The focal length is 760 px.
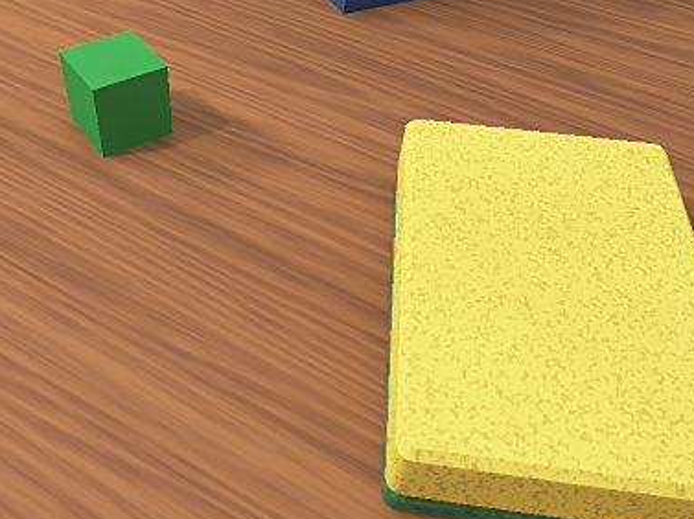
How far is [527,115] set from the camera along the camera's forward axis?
278mm

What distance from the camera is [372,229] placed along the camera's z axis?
0.229 meters

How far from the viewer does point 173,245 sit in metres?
0.215

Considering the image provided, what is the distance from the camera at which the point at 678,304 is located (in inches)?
7.31

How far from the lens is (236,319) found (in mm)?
199

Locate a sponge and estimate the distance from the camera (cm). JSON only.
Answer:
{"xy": [562, 346], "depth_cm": 17.3}

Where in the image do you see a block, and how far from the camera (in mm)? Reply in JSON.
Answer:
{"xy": [116, 92], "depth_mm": 228}

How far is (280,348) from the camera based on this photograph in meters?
0.194

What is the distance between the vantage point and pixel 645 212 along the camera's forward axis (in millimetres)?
208

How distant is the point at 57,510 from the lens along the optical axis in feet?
0.512
